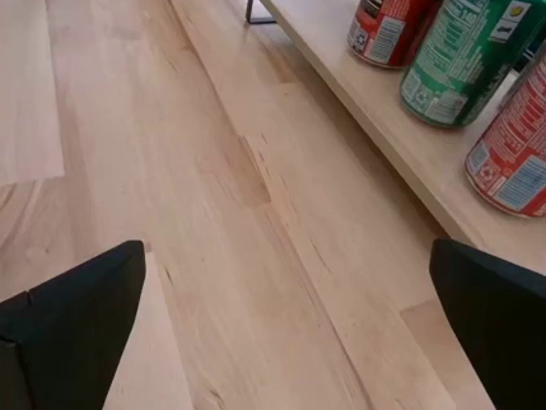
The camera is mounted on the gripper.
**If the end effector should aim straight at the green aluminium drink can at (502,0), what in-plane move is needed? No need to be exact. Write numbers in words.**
one hundred thirty-eight millimetres right, then seventy-three millimetres up

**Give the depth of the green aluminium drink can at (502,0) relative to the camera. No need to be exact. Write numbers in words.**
two hundred forty-six millimetres

